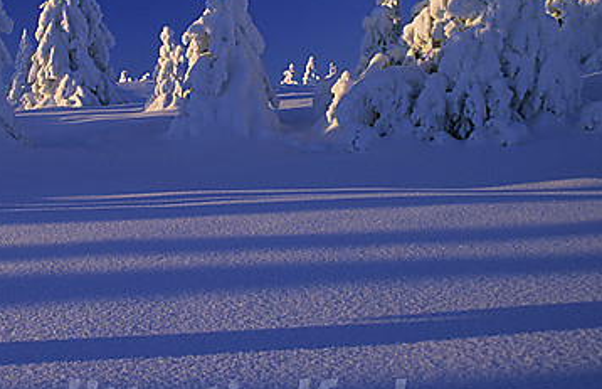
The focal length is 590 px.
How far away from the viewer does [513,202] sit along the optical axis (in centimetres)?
972

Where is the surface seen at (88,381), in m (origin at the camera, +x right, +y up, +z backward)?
(-1.22, -1.05, -3.36)

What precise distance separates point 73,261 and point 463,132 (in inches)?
550

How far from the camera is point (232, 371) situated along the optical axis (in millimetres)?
3665

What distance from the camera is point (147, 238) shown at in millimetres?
6714

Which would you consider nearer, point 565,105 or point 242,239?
point 242,239

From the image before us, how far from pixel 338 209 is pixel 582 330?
4.37 m

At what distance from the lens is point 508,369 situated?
4076 mm

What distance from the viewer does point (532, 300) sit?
5411 mm

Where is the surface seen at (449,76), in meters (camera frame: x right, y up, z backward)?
(3.85, 3.37, -17.68)

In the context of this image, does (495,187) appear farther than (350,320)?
Yes

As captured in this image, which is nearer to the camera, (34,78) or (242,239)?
(242,239)

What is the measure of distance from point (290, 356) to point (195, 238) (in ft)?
10.4

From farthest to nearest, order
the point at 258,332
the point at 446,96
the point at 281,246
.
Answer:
1. the point at 446,96
2. the point at 281,246
3. the point at 258,332

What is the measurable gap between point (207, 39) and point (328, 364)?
19027mm

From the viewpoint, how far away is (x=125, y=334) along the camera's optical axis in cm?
406

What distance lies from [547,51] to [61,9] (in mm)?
27477

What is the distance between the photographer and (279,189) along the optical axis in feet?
36.2

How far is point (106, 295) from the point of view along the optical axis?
477 cm

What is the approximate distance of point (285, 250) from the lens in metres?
6.57

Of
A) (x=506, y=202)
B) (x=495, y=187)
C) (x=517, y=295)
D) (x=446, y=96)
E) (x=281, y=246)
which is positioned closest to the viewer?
(x=517, y=295)

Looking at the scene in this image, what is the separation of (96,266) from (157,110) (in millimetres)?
26261

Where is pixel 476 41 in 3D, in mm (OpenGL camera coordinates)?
(4531, 4295, -17510)
